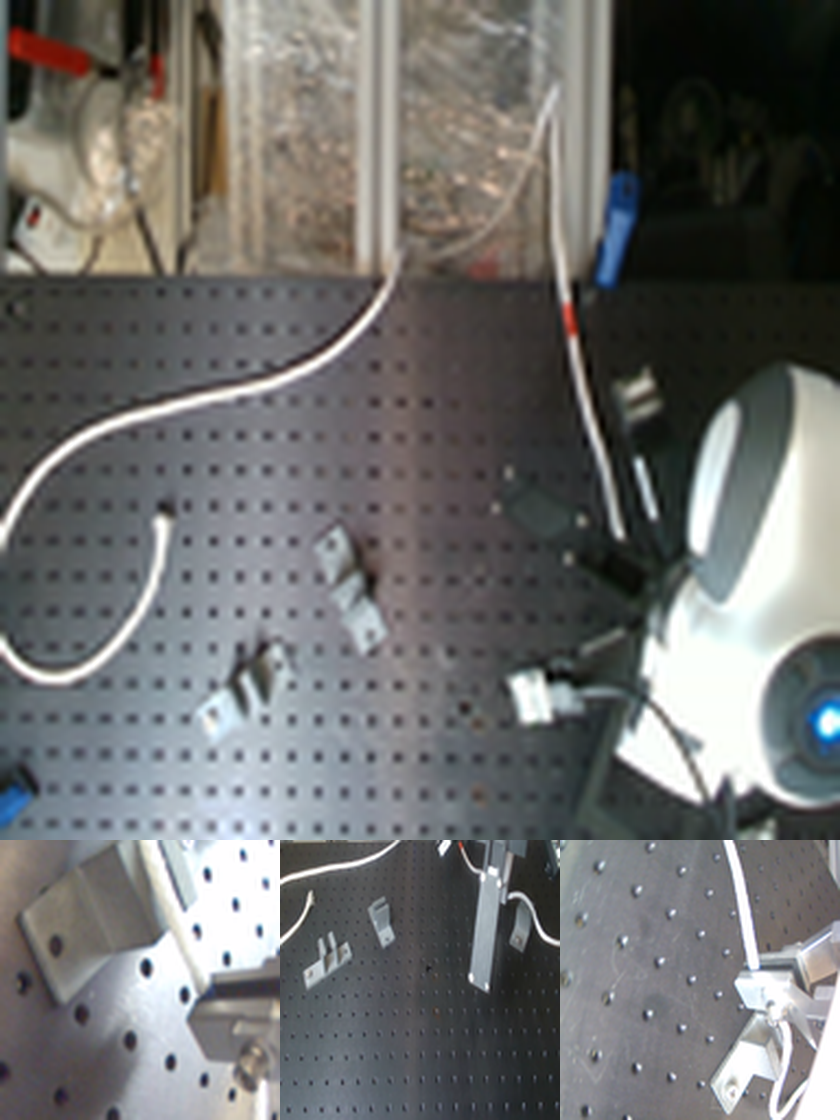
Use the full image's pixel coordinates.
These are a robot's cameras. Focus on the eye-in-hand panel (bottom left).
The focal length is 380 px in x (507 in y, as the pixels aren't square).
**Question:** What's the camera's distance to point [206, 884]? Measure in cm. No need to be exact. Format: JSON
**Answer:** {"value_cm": 19}

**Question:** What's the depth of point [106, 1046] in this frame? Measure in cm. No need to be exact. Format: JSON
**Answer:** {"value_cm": 15}

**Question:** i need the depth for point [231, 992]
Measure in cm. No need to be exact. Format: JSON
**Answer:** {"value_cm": 13}

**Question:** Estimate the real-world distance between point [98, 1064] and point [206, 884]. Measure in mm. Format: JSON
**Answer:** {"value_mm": 88}

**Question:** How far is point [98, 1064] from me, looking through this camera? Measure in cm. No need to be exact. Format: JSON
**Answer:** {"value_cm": 14}

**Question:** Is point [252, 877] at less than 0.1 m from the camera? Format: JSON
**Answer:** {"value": false}

